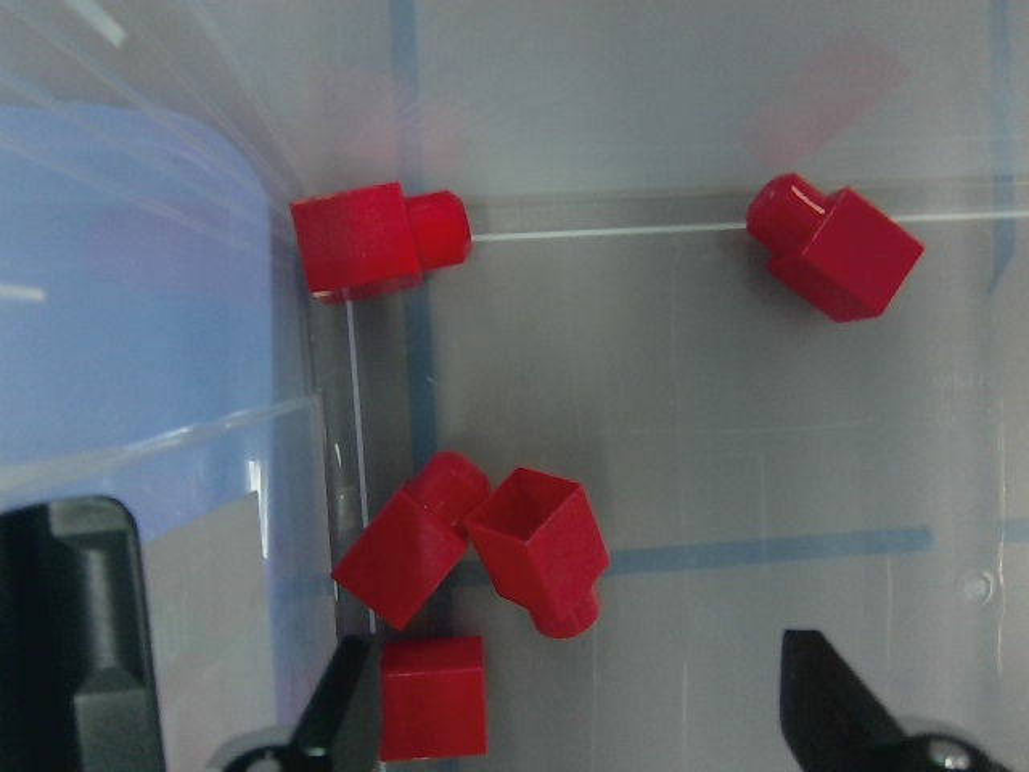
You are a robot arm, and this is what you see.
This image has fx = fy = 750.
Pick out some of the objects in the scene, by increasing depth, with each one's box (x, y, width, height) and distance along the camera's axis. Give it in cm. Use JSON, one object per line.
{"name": "red plastic block", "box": [466, 468, 143, 171], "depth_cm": 23.7}
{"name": "red plastic block", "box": [291, 183, 180, 121], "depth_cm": 25.0}
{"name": "red plastic block", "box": [333, 452, 156, 177], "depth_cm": 25.1}
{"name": "red plastic block", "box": [379, 637, 108, 124], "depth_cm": 25.4}
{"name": "red plastic block", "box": [746, 174, 178, 148], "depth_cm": 26.7}
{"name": "clear plastic bin", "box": [0, 0, 1029, 772], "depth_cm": 30.0}

